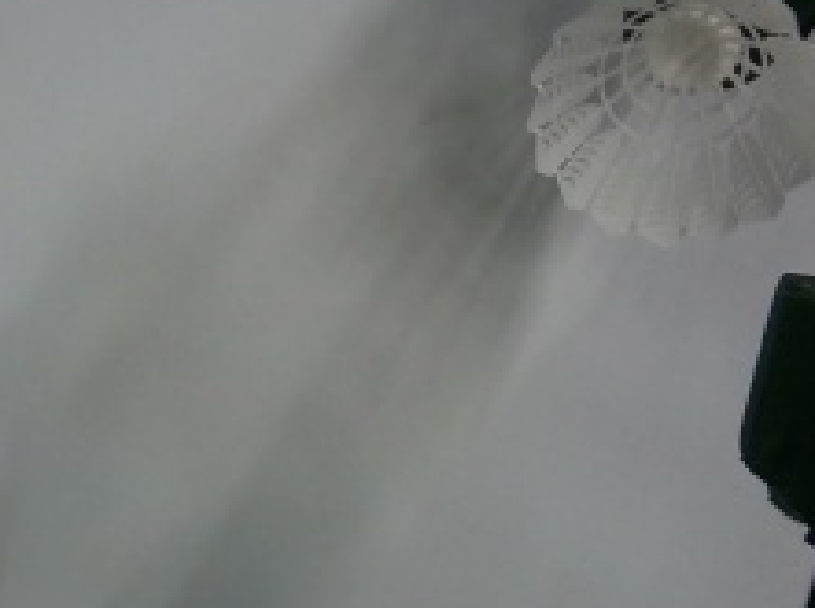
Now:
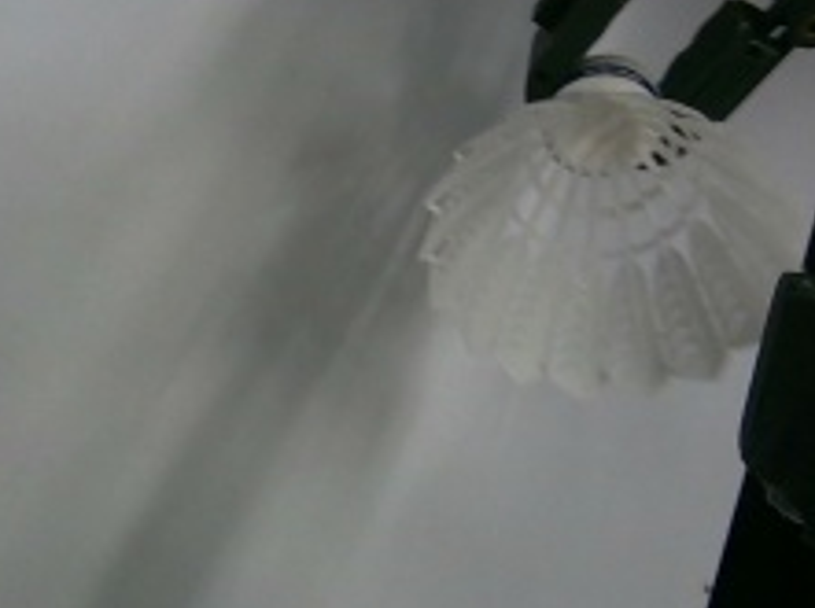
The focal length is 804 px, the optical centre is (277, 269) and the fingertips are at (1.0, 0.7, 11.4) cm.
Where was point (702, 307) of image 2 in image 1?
[766, 168]
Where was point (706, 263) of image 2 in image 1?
[770, 134]
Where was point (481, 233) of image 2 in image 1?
[581, 122]
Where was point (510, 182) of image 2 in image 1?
[610, 88]
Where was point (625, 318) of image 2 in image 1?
[703, 189]
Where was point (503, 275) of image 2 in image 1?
[602, 156]
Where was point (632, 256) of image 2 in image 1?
[711, 144]
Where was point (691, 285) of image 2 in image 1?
[758, 153]
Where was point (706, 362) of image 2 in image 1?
[768, 207]
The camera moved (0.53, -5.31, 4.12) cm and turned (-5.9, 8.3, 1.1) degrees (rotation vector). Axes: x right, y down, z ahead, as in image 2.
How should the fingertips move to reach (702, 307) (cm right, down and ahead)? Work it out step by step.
Match in image 1: (766, 168)
Lens distortion: small
With the camera's turn undone = (766, 168) rotated by (5.9, -8.3, -1.1) degrees = (623, 85)
Shift in y = 85 - 307 = -222 px
Pixels from centre = 85 - 269 = -184 px
Depth = (focal length · move down - pixels from centre · move ahead) / shift = (804 · (-5.31) - (-184) · 4.12) / (-222) = (-4269.24 - (-758.08)) / (-222) = -3511.16 / (-222) = 15.8 cm
Right of the camera = (x - centre x) · depth / focal length = (702 - 277) · 15.8 / 804 = 8.4 cm
Down from the camera = (y - centre y) · depth / focal length = (307 - 269) · 15.8 / 804 = 0.7 cm
From the fingertips = (right, down, depth) - fingertips = (8.4, 0.7, 15.8) - (1.0, 0.7, 11.4) = (7.4, 0.0, 4.4) cm
Would the fingertips close on that exact spot? no
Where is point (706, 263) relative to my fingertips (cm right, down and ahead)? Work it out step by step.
Match in image 1: (770, 134)
Lens distortion: small
With the camera's turn undone = (770, 134) rotated by (5.9, -8.3, -1.1) degrees = (627, 52)
Shift in y = 52 - 263 = -211 px
Pixels from centre = 52 - 269 = -217 px
Depth = (focal length · move down - pixels from centre · move ahead) / shift = (804 · (-5.31) - (-217) · 4.12) / (-211) = (-4269.24 - (-894.04)) / (-211) = -3375.2 / (-211) = 16.0 cm
Right of the camera = (x - centre x) · depth / focal length = (706 - 277) · 16.0 / 804 = 8.5 cm
Down from the camera = (y - centre y) · depth / focal length = (263 - 269) · 16.0 / 804 = -0.1 cm
From the fingertips = (right, down, depth) - fingertips = (8.5, -0.1, 16.0) - (1.0, 0.7, 11.4) = (7.5, -0.8, 4.6) cm
Would the fingertips close on that exact spot? no
